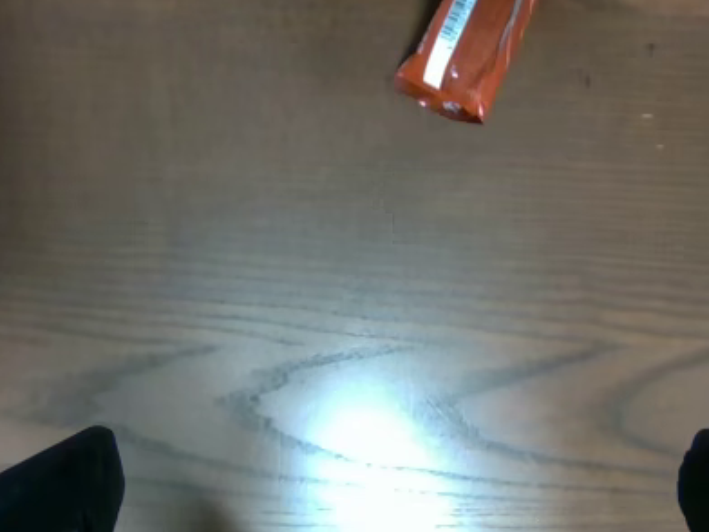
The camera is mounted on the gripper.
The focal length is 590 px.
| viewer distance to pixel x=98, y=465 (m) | 0.094 |
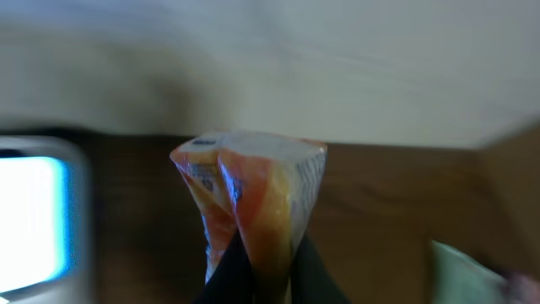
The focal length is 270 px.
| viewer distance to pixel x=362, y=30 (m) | 0.234 |
